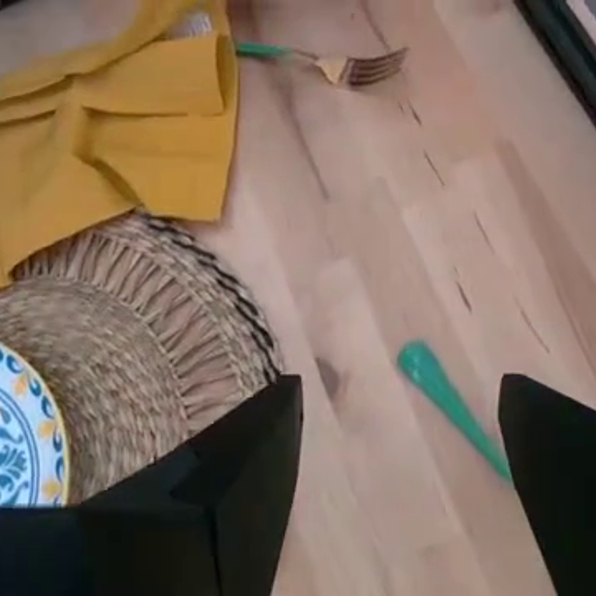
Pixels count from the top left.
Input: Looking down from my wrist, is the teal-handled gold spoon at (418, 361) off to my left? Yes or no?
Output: no
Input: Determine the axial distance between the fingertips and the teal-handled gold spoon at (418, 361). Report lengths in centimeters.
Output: 19.4 cm
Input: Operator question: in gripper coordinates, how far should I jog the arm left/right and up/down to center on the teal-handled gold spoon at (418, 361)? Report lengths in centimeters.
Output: 3.2 cm to the right and 9.1 cm down
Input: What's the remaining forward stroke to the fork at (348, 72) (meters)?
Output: 0.329 m
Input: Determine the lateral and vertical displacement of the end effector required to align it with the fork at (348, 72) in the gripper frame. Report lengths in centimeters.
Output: 0.9 cm to the left and 7.5 cm up
